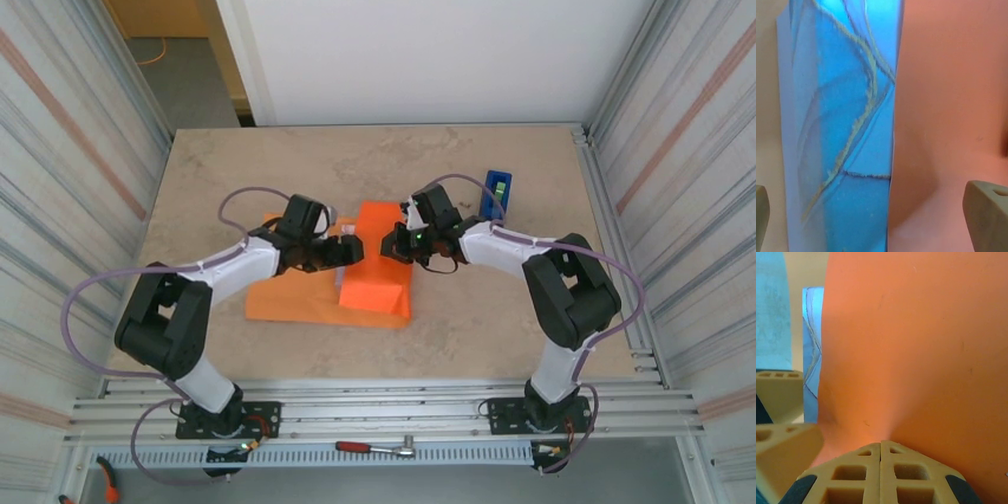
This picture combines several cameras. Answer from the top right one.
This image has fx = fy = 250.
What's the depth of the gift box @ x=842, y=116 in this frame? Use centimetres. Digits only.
7.8

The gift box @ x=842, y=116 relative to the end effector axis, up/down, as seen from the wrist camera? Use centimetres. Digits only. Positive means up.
+3.4

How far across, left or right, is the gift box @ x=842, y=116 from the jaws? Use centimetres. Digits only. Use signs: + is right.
-0.7

